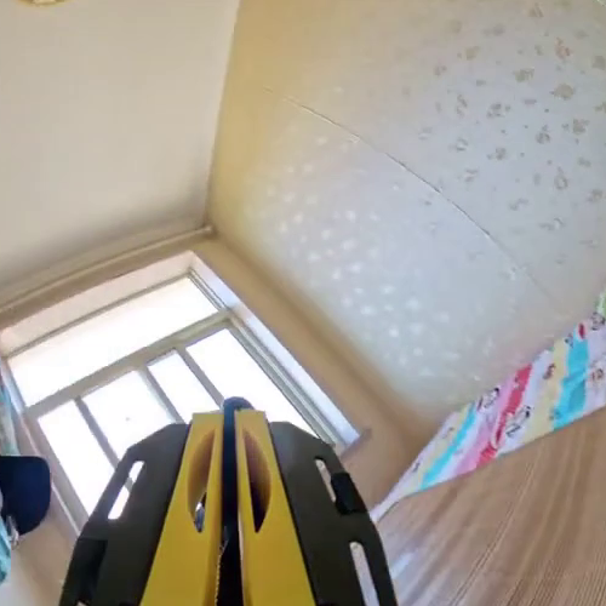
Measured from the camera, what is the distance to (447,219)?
1.764m

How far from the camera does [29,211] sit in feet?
5.841

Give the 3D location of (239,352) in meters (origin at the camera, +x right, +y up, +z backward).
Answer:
(-0.482, -0.366, -2.541)

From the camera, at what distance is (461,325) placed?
1858 millimetres

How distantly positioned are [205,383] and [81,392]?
0.874 meters

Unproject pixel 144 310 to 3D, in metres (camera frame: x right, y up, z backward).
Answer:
(-1.269, -0.015, -2.578)

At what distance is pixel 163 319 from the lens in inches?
101.04

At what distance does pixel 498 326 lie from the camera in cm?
170.6

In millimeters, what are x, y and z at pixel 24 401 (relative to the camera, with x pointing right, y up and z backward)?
(-1901, -558, -1731)

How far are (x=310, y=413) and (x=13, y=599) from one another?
2127 mm

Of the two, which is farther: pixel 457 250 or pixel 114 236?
pixel 114 236

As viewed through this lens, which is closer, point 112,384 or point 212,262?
point 112,384

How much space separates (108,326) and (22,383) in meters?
0.807

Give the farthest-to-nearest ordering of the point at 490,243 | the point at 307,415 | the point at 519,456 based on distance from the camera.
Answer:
1. the point at 307,415
2. the point at 490,243
3. the point at 519,456

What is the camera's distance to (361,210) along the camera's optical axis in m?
2.083

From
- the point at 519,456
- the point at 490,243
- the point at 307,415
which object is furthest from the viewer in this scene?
the point at 307,415

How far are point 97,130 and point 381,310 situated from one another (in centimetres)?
213.0

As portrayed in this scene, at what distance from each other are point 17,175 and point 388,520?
2745 mm

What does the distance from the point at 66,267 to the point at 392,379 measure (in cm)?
256.5

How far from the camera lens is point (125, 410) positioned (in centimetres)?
190.6

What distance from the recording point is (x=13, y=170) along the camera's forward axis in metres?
1.541

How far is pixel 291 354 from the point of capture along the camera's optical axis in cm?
240.6
